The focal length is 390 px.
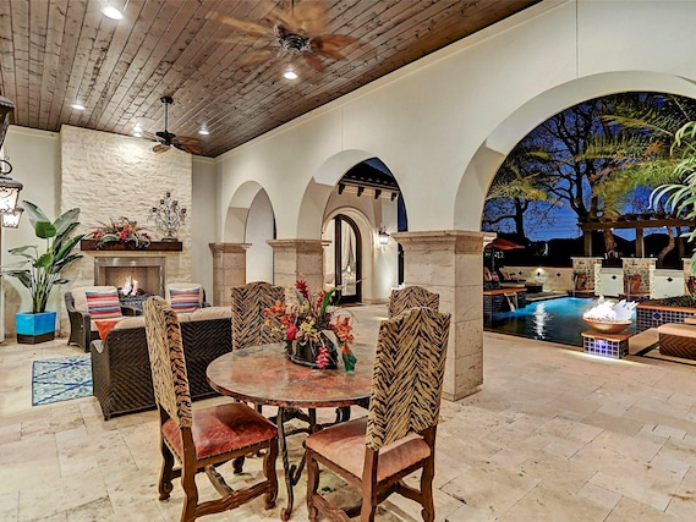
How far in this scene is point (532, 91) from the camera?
3.31 metres

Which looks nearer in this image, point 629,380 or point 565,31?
point 565,31

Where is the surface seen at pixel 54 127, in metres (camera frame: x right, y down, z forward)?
(-5.26, -2.40, 7.16)

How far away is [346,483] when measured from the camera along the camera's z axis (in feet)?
8.23

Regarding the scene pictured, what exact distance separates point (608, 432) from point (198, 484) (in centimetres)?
321

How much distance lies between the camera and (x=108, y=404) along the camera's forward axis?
11.6ft

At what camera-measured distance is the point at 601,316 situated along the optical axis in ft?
18.6

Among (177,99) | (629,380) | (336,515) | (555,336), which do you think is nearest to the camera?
(336,515)

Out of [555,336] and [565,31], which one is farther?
[555,336]

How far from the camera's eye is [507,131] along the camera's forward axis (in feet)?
12.1

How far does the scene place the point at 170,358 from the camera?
6.51 ft

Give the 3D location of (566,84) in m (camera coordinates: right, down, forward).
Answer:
(1.79, -1.44, 3.13)

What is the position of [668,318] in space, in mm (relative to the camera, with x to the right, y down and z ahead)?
(5788, 1036, 6848)

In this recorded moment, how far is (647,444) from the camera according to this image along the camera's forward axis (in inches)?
117

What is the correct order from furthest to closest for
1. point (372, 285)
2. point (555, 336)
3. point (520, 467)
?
point (372, 285) > point (555, 336) > point (520, 467)

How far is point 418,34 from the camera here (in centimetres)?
377

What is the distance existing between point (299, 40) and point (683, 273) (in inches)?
507

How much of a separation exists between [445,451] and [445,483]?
1.38ft

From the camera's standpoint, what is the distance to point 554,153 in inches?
424

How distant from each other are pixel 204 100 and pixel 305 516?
17.3ft

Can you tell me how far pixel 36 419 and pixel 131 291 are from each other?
13.4ft

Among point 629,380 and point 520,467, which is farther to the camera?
point 629,380

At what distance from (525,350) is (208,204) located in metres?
7.13
